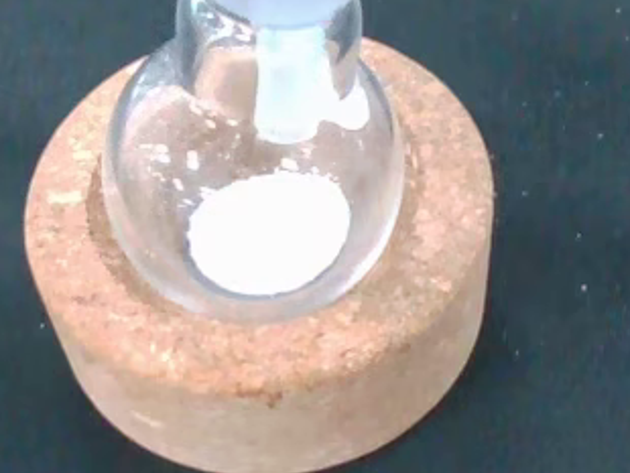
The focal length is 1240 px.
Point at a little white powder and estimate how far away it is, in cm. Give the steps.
Location: (267, 234)
Opposite edges: (191, 254), (350, 214)
Size in the image = sqrt((350 - 191)^2 + (254 - 214)^2) = 164 px
True size ≈ 2.6 cm
Depth = focal length * true size / size in the image = 1240 * 2.6 / 164 = 19.7 cm
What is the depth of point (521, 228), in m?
0.233
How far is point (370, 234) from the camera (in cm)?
19.6
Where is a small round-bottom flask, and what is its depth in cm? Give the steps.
Location: (253, 159)
Opposite edges: (116, 106), (389, 106)
Size in the image = 389 - 116 = 273 px
True size ≈ 4.3 cm
Depth = focal length * true size / size in the image = 1240 * 4.3 / 273 = 19.5 cm
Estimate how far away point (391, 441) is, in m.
0.212
